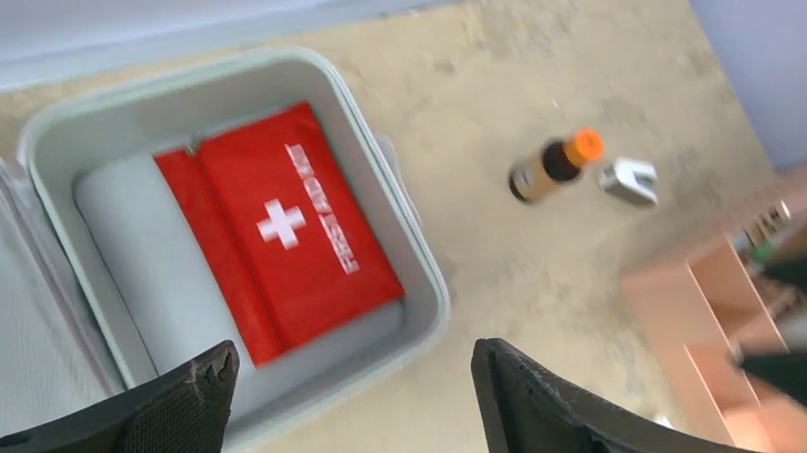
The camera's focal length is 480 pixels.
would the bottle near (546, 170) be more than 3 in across No
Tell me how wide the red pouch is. 5.0 in
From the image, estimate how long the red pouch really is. 7.2 in
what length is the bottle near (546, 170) 3.9 in
